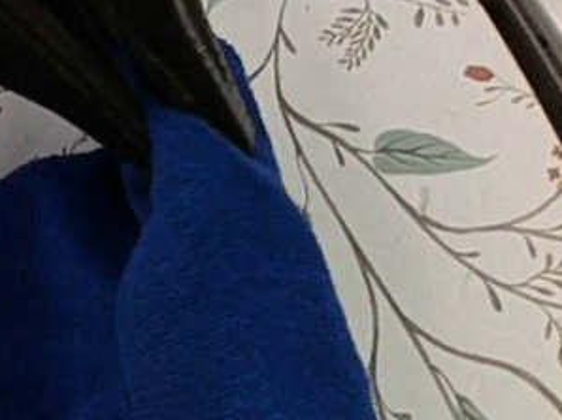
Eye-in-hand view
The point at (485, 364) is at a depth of 15.0 centimeters.
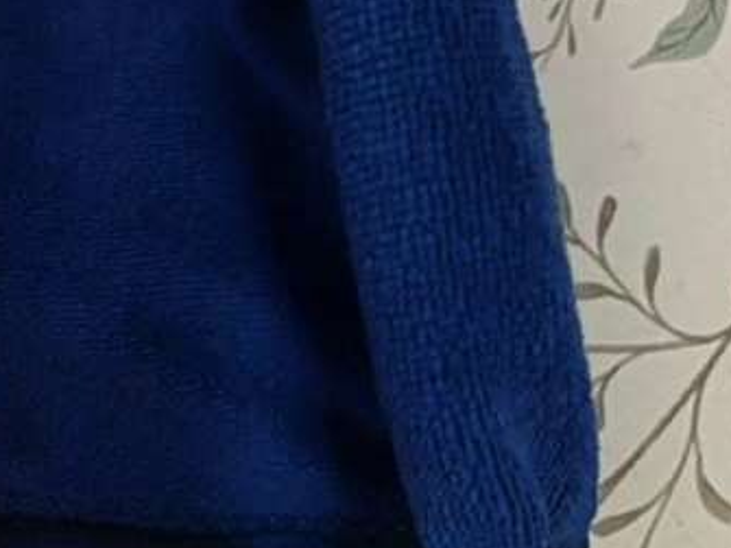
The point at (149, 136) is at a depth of 12.5 centimeters.
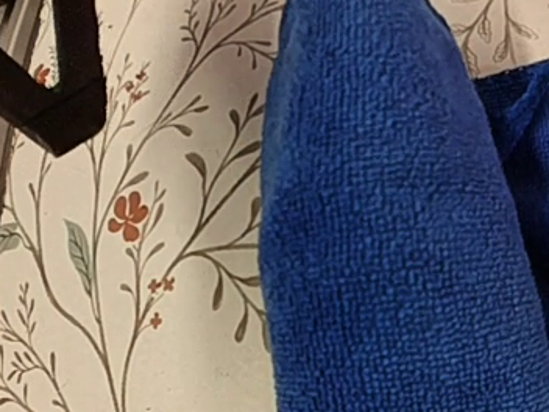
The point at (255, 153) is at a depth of 15.5 centimeters.
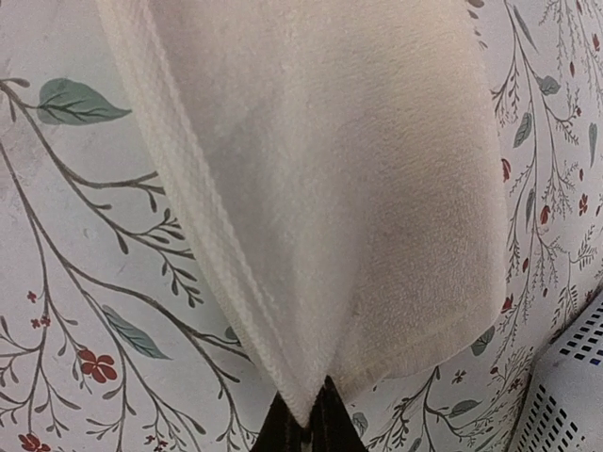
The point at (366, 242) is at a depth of 10.7 centimeters.
